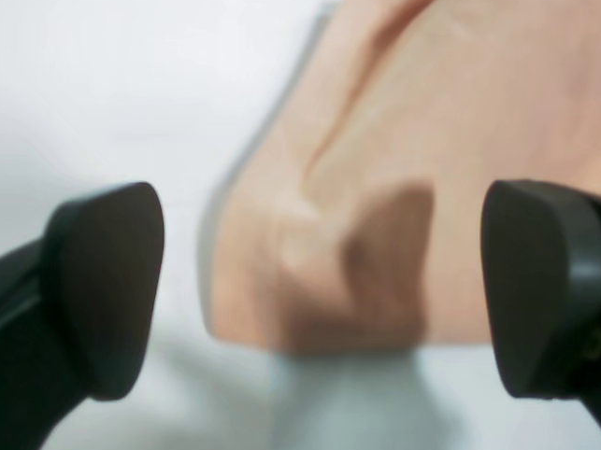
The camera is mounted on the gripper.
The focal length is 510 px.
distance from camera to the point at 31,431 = 75mm
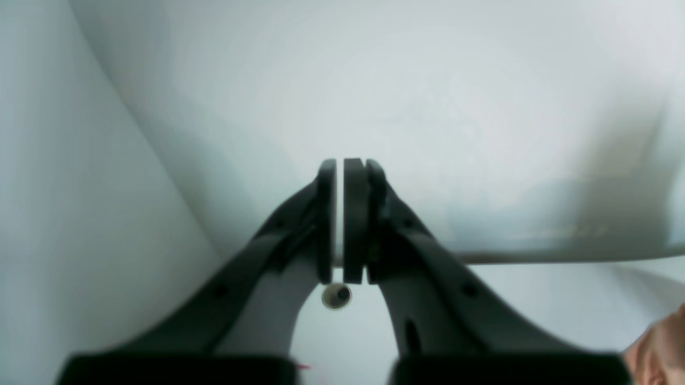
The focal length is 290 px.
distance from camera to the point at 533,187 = 596mm
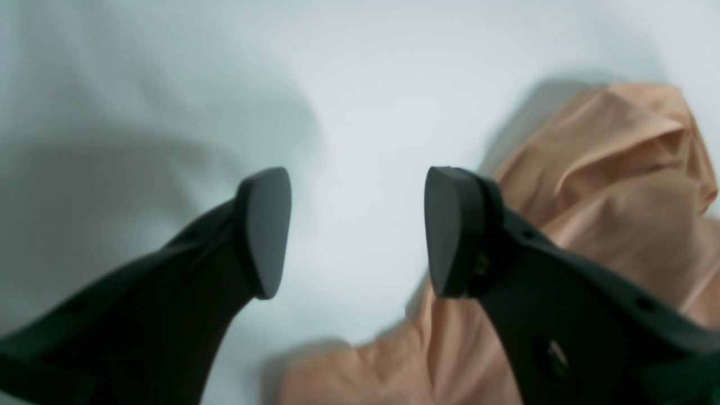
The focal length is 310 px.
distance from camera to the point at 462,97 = 214mm
